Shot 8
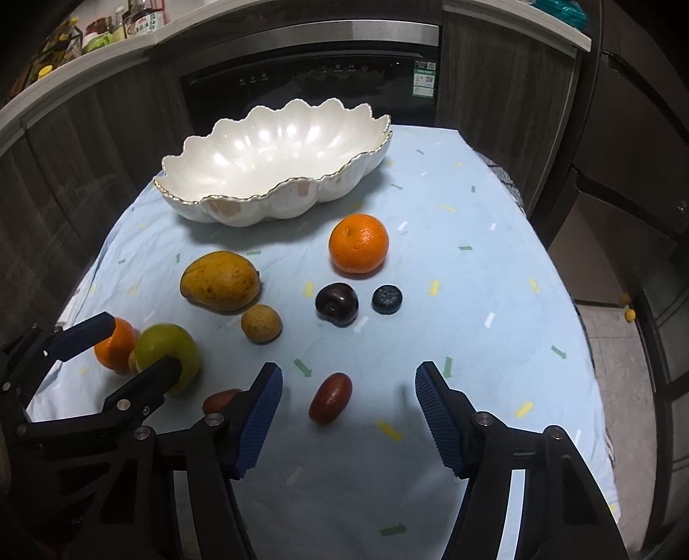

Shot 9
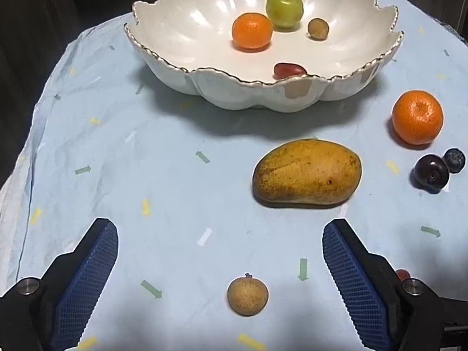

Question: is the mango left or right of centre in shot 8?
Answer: left

